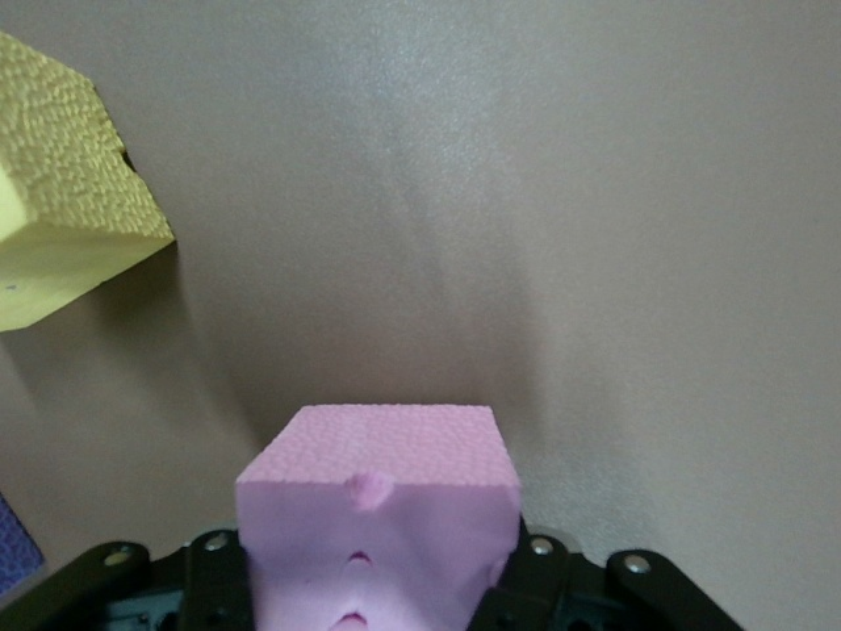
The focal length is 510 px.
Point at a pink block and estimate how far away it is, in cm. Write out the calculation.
Position in the image: (377, 512)
Opposite edges: (238, 517), (518, 517)
Apparent size = 518 - 238 = 280 px
True size ~ 5.8 cm
Depth = focal length * true size / apparent size = 510 * 5.8 / 280 = 10.6 cm
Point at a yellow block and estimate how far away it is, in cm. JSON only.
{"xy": [80, 217], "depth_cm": 12.5}
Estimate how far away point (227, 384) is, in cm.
17.1
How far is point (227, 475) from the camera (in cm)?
17.4
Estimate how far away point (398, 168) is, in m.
0.160
